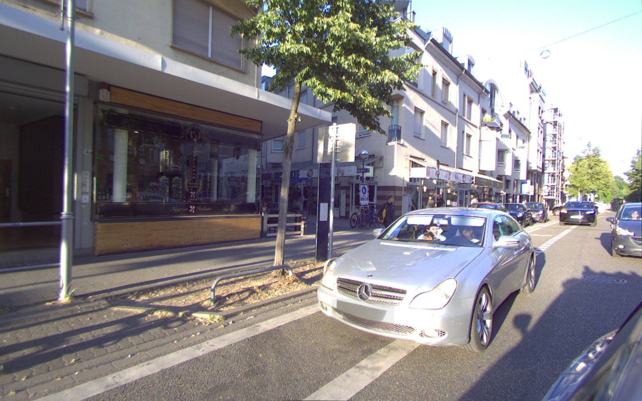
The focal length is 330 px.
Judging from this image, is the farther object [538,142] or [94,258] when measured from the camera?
[538,142]

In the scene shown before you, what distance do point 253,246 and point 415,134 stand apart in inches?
507

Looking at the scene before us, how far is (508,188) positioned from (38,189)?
38.3 meters

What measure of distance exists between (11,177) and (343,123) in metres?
10.8

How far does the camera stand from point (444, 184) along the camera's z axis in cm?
2281

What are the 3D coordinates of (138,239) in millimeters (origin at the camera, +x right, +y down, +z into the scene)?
(-4189, 974, 7825)

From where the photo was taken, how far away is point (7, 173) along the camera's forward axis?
1046 centimetres

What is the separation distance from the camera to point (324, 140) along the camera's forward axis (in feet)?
23.5

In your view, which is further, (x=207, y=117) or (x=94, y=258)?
(x=207, y=117)

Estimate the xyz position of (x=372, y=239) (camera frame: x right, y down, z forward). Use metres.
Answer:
(0.82, 0.59, 4.80)

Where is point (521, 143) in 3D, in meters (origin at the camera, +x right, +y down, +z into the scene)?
(24.11, -6.02, 39.08)

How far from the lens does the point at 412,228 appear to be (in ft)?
18.8

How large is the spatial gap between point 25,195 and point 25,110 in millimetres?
3805

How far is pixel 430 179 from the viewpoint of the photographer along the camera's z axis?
67.3ft

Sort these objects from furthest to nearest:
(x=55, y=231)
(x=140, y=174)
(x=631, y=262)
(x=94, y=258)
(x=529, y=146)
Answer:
(x=529, y=146) → (x=140, y=174) → (x=55, y=231) → (x=631, y=262) → (x=94, y=258)

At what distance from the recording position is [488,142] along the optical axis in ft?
93.5

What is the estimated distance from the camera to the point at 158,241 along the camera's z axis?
8178mm

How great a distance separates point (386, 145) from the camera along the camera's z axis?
1795 centimetres

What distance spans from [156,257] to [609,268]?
9.87 metres

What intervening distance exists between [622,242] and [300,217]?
367 inches

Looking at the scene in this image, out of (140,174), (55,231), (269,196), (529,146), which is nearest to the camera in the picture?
(55,231)

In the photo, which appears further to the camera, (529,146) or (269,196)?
(529,146)

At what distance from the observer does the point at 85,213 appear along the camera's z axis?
27.3ft
